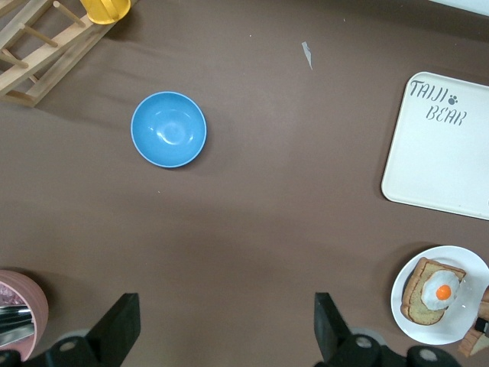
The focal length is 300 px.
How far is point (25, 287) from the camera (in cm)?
53.9
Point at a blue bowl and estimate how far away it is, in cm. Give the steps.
Location: (169, 129)
Edges: (168, 91), (168, 167)
Apparent size = 167 - 91 = 76 px
Real size ≈ 13.7 cm
Distance = focal length · real size / apparent size = 300 · 13.7 / 76 = 54.1 cm
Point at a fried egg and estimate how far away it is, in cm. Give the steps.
Location: (440, 288)
Edges: (433, 309), (446, 270)
Apparent size = √((446 - 433)² + (309 - 270)²) = 41 px
Real size ≈ 8.8 cm
Distance = focal length · real size / apparent size = 300 · 8.8 / 41 = 64.4 cm
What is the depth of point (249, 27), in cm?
55.9
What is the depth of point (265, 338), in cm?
64.0
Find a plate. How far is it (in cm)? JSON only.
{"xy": [457, 320], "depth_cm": 63.3}
